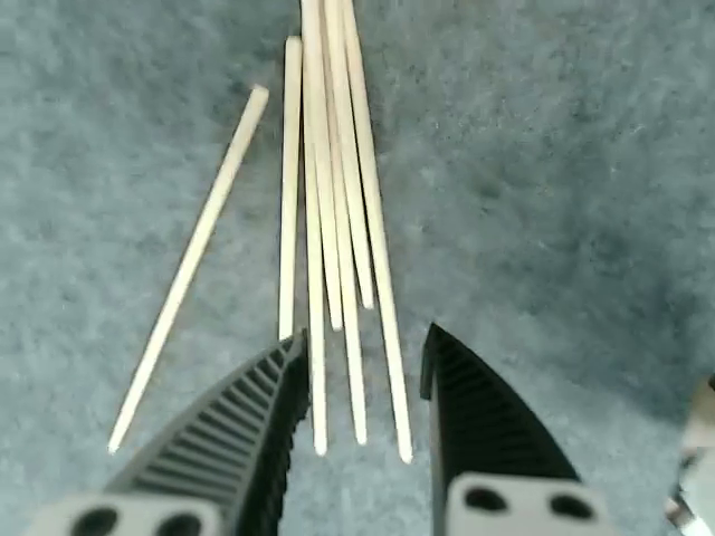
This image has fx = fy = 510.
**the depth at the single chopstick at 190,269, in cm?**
The single chopstick at 190,269 sits about 19.3 cm away.

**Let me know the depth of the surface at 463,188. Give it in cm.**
Approximately 17.7 cm.

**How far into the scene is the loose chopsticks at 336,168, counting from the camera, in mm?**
About 175 mm from the camera.

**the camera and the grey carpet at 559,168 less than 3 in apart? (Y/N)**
N

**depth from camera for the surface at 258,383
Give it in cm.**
10.7 cm from the camera.

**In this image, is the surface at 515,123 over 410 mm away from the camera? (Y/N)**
N

